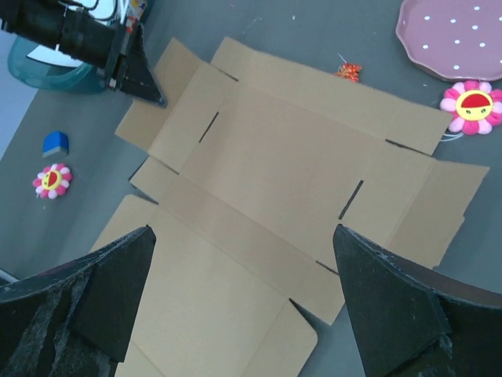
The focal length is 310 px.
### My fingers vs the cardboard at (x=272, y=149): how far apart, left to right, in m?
Something like 0.037m to the right.

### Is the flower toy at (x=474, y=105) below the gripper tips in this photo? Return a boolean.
False.

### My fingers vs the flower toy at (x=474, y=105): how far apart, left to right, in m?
Something like 0.281m to the right.

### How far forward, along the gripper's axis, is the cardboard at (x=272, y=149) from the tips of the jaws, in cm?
26.6cm more.

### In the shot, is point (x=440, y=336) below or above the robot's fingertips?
Point (x=440, y=336) appears below the robot's fingertips in the shot.

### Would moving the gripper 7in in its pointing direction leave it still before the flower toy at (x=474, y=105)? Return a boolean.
true

